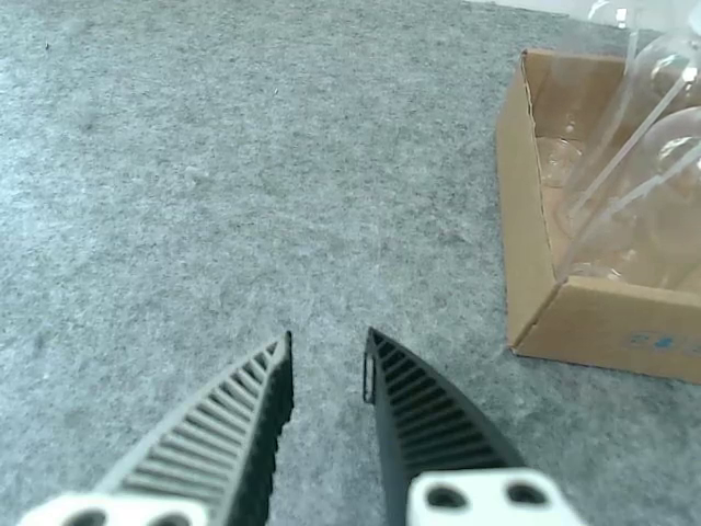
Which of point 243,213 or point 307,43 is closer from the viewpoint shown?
point 243,213

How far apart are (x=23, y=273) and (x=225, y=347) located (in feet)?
0.30

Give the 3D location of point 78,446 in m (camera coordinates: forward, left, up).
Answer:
(0.176, 0.093, -0.065)

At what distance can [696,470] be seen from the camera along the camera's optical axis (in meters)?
0.19

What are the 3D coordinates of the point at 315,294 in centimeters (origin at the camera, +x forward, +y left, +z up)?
(21.7, 1.1, -1.4)

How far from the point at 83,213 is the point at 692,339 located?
257mm

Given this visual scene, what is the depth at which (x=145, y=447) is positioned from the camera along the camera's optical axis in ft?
0.31

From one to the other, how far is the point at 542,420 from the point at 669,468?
0.05 m

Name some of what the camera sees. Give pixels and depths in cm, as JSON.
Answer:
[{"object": "bare gray carpet", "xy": [218, 164], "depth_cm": 25.8}, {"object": "box", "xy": [538, 251], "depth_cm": 19.5}]

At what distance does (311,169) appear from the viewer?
262 millimetres

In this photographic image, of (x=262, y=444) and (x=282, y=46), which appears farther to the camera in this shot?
(x=282, y=46)

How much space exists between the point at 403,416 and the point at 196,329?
0.13 metres

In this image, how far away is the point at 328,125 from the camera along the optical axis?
0.29 m

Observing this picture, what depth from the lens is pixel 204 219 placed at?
0.23 m

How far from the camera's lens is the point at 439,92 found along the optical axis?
1.052ft

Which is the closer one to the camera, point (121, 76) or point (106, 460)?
point (106, 460)

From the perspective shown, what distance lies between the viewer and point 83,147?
25.9 centimetres

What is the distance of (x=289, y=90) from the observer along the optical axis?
0.998ft
